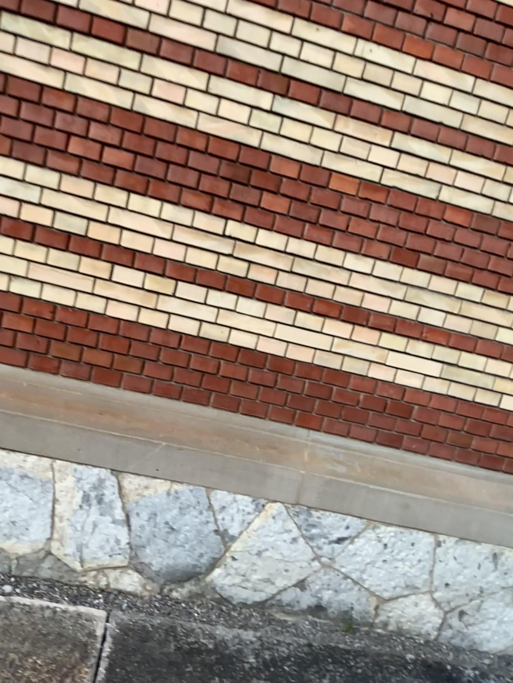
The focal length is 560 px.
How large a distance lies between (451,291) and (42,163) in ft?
5.62

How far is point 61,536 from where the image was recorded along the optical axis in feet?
7.59

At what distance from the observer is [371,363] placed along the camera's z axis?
2420mm

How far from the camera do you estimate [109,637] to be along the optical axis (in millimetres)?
2096

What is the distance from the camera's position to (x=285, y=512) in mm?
2398

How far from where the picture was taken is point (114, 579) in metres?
2.37

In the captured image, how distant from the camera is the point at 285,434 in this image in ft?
7.95

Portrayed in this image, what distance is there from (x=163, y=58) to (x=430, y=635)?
2716 millimetres

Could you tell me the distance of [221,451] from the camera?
234 cm

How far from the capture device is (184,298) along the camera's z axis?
2.28 m

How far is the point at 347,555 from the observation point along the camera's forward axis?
247cm

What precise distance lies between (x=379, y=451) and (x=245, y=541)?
27.6 inches

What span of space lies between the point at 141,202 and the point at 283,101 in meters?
0.67

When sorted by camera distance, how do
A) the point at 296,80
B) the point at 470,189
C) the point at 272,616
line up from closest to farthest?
the point at 296,80 < the point at 470,189 < the point at 272,616

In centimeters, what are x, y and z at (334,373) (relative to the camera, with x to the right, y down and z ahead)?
(34, 17, 242)

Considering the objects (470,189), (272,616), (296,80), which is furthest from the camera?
(272,616)

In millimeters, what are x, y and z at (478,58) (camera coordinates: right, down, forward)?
(873, -1082, 2209)

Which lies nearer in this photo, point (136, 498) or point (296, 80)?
point (296, 80)

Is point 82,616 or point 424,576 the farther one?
point 424,576

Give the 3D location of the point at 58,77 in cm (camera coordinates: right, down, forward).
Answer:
(-73, -95, 207)

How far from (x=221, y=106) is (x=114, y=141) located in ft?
1.40

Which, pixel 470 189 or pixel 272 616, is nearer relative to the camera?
pixel 470 189

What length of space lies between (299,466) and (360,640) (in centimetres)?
82
